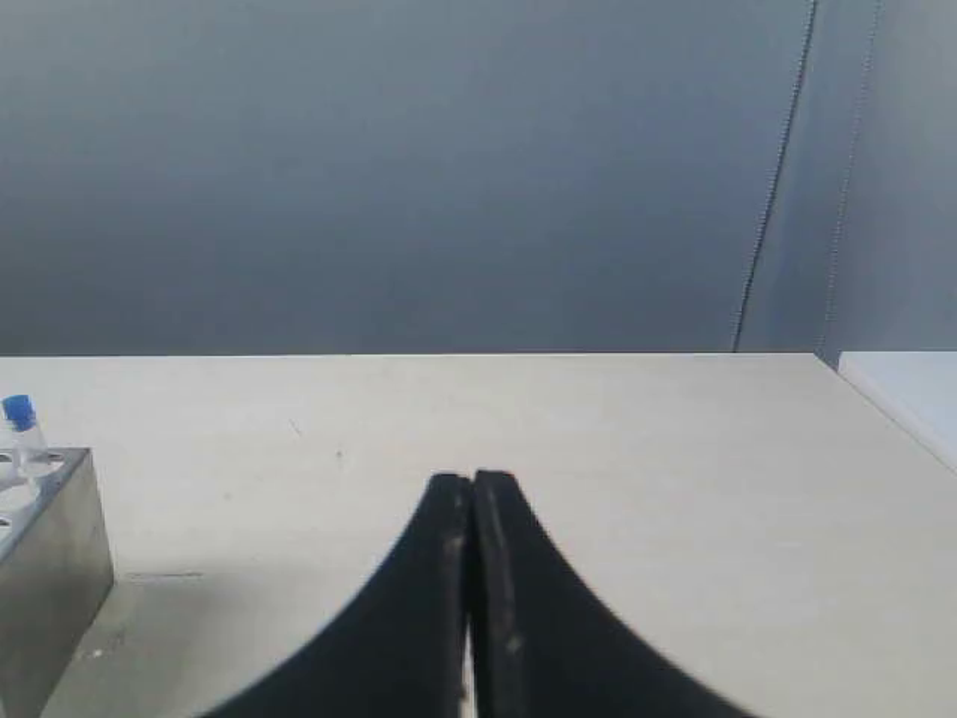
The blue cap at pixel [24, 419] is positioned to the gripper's left.
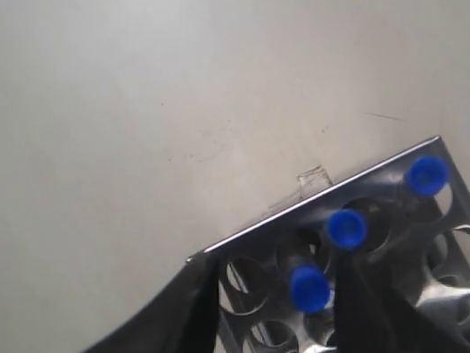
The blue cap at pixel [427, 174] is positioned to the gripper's right.
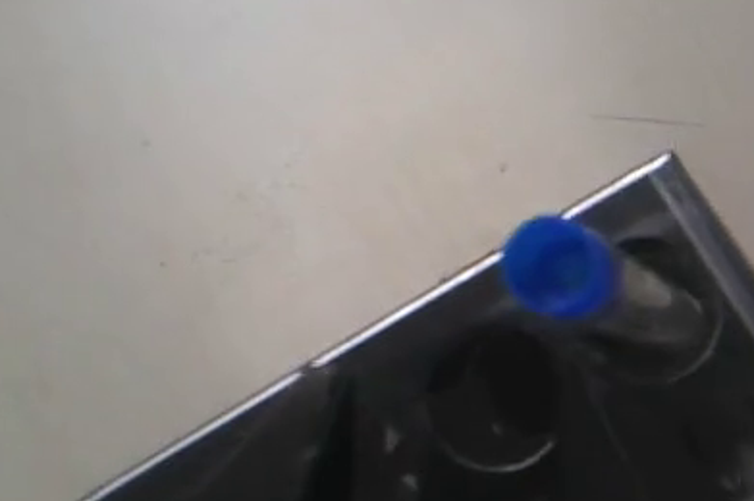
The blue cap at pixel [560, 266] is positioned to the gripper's right.
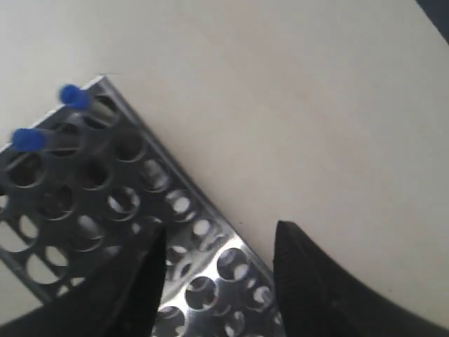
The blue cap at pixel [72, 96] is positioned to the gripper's left.
